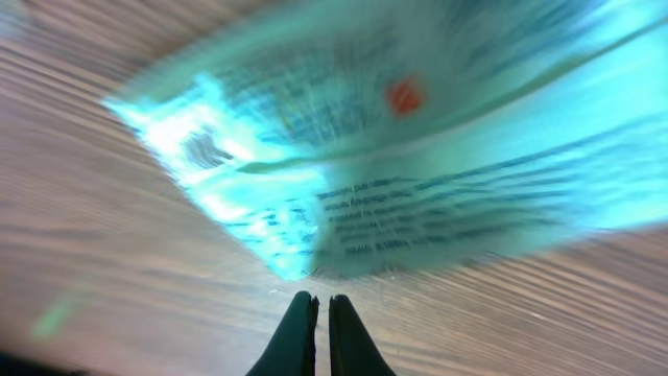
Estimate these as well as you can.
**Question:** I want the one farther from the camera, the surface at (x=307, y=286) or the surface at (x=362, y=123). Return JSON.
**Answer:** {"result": "surface at (x=307, y=286)"}

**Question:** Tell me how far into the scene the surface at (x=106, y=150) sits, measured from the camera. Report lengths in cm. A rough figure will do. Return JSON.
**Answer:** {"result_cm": 12}

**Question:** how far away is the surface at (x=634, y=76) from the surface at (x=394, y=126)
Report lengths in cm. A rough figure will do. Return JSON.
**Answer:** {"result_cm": 5}

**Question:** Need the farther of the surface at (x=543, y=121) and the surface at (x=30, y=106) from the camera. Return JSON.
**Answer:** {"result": "surface at (x=30, y=106)"}

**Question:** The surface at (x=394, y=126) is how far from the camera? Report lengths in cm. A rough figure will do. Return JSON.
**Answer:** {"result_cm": 9}

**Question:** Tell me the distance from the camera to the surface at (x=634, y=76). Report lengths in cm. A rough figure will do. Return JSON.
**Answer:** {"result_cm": 7}

